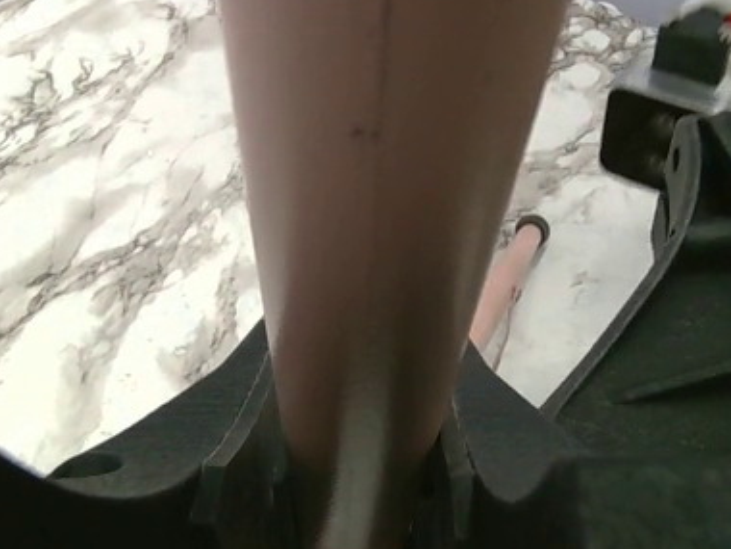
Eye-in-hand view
**Question:** How far does the camera sit from the spot at (701, 280)? In centimetres, please. Answer in a sentence.
**Answer:** The spot at (701, 280) lies at roughly 17.3 cm from the camera.

**Question:** The spot at (670, 447) and the spot at (183, 232): how much farther off is the second one? In centimetres, please. Answer in a sentence.
**Answer:** The difference in camera distance, the spot at (183, 232) minus the spot at (670, 447), is 29.3 cm.

**Question:** Depth comparison between the spot at (533, 239) and the spot at (587, 45): which is farther? Answer in a sentence.
**Answer:** From the camera's viewpoint, the farther of the spot at (533, 239) and the spot at (587, 45) is the spot at (587, 45).

